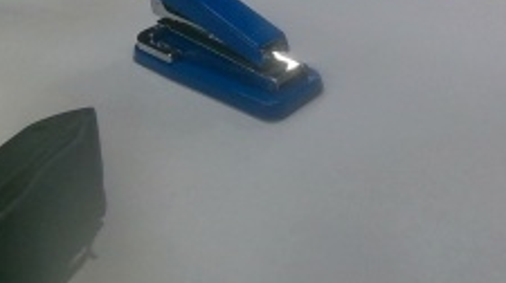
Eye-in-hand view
How wide is the blue stapler located at (212, 46) where the fingers would close on it? 5.6 cm
Estimate the camera's range to the blue stapler located at (212, 46). 29.7 cm
